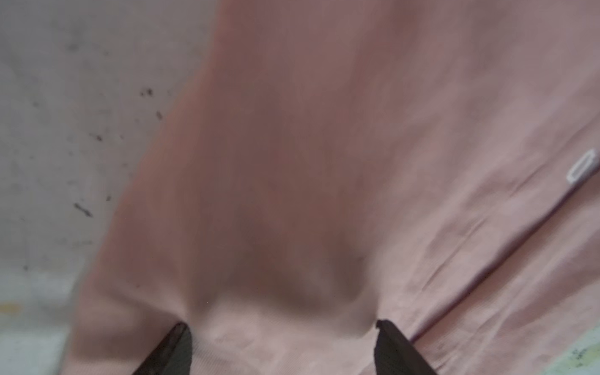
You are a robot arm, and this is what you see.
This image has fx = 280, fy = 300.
How far is the spot at (x=450, y=236) from where the picture was taken? Roughly is fine. Don't use digits.

one hundred eight millimetres

How much further from the lens than the spot at (x=436, y=199) is the spot at (x=483, y=305)? Roughly is fine. Don't use digits.

thirty-eight millimetres

How much distance lies between the spot at (x=71, y=189) and the spot at (x=163, y=214), point to point? Roughly is fine. Don't use digits.

twenty-one millimetres

Which has the larger depth value, the spot at (x=30, y=318) or the spot at (x=235, y=354)?

the spot at (x=235, y=354)

How far off is the spot at (x=163, y=214) from whoever took this picture? Roughly is fine. Don't use digits.

seventy-five millimetres

i need the depth for the spot at (x=71, y=189)
Roughly is fine. Don't use digits.

sixty-four millimetres

